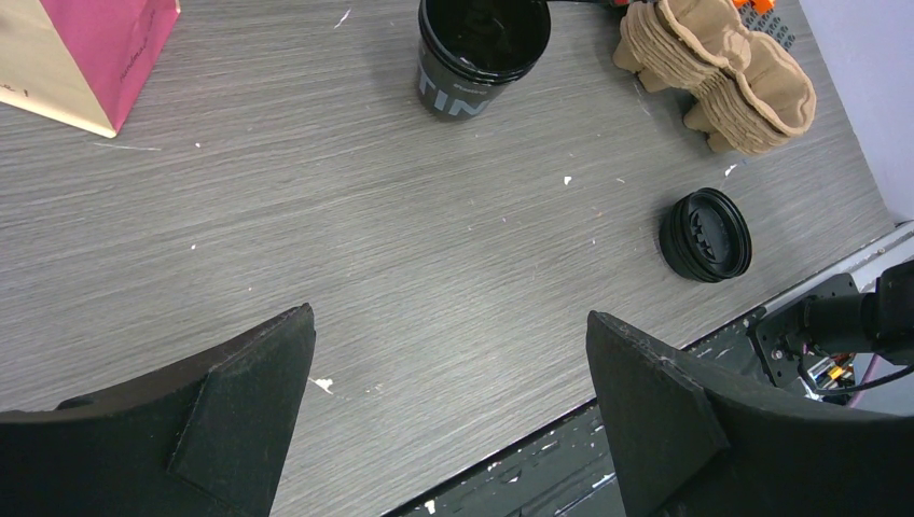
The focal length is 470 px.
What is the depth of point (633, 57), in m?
0.467
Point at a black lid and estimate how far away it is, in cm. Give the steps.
Pixel: (706, 242)
Endpoints: (684, 198), (725, 279)
Size in pixels = sqrt((725 - 684)**2 + (279 - 198)**2) = 91 px
Actual size ~ 8.7 cm
Distance = focal length * actual size / size in pixels = 470 * 8.7 / 91 = 44.9 cm
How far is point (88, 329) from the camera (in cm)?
28.0
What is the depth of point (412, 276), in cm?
36.5
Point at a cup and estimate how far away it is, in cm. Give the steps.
Pixel: (484, 40)
Endpoints: (418, 60), (536, 60)
Size in pixels = 536 - 418 = 118 px
Actual size ~ 8.5 cm
Distance = focal length * actual size / size in pixels = 470 * 8.5 / 118 = 33.9 cm
